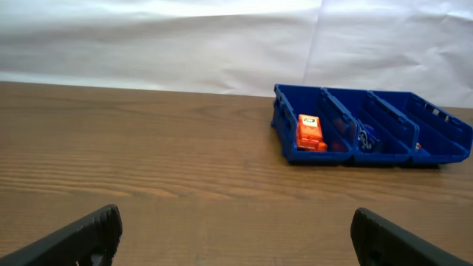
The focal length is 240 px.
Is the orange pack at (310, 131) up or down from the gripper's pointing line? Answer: Down.
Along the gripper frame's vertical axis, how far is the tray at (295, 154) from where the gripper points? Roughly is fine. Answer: 5 in down.
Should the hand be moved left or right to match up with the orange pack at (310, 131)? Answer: Right.
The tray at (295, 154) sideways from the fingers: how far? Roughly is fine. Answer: 3 in to the right.
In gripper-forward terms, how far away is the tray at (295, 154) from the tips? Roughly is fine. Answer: 10 in.
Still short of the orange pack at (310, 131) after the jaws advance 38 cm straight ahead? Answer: No.
